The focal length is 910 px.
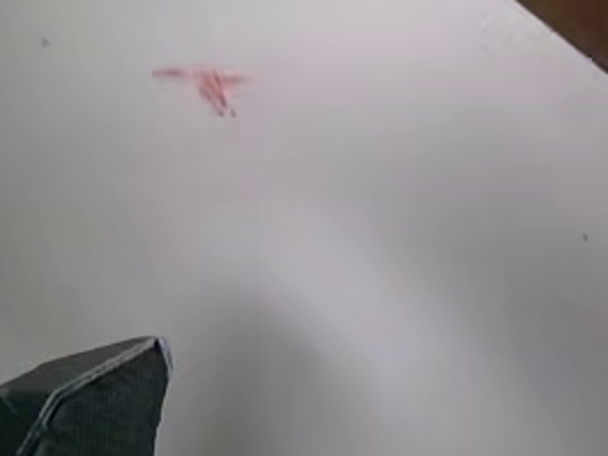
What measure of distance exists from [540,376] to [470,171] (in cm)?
4.0

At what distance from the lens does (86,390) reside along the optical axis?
0.082 metres

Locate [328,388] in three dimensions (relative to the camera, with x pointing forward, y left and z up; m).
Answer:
(0.139, -0.004, -0.025)

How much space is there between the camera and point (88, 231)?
6.10 inches

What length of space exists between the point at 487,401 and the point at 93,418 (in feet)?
0.234

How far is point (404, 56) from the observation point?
6.80 inches

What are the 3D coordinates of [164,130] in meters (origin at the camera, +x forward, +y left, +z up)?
(0.166, 0.024, 0.017)

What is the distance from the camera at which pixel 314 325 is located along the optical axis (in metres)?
0.144

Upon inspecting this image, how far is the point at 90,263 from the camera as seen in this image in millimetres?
152

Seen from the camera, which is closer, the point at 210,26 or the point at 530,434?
the point at 530,434

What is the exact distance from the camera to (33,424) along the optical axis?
0.240ft

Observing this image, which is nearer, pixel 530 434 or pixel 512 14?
pixel 530 434

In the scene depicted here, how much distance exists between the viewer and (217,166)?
16.1 centimetres

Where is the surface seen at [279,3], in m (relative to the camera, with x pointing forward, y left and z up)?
(0.181, 0.004, 0.043)

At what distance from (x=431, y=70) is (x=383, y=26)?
1.4 centimetres

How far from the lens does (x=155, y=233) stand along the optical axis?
15.4 cm

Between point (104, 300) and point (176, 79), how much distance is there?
46mm

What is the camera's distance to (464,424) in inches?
5.29

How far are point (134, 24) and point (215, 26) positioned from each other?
0.050ft

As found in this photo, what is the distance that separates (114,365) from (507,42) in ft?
0.367
